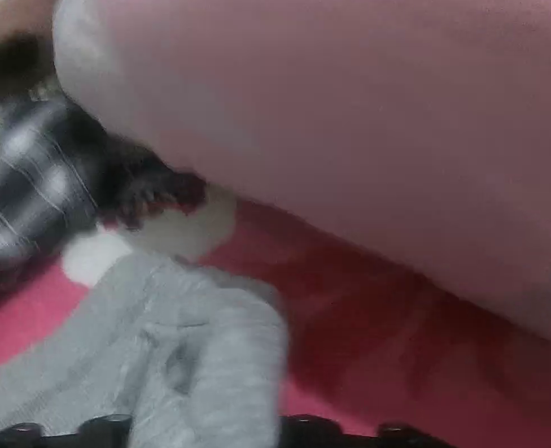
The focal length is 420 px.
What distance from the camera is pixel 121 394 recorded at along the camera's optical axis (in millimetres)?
114

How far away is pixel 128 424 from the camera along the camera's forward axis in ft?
0.281

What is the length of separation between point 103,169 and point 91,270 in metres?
0.091

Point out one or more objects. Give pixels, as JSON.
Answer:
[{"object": "grey garment", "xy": [215, 364]}]

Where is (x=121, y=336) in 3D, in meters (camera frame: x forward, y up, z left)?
(0.132, -0.037, 0.052)

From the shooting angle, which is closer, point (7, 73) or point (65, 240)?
point (65, 240)

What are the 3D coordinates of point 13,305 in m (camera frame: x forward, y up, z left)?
(0.183, -0.038, 0.133)

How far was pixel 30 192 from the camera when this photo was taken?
230mm

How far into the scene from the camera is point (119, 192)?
0.249 meters

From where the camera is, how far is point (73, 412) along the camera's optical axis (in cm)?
11.1

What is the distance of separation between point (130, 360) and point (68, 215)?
14.0 cm

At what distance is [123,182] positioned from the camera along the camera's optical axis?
0.848ft

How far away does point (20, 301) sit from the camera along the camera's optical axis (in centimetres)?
18.4

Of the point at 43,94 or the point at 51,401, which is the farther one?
the point at 43,94

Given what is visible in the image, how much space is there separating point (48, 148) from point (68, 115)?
3.3 centimetres

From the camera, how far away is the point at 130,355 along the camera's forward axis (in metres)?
0.125

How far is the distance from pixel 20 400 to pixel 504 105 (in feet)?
0.541
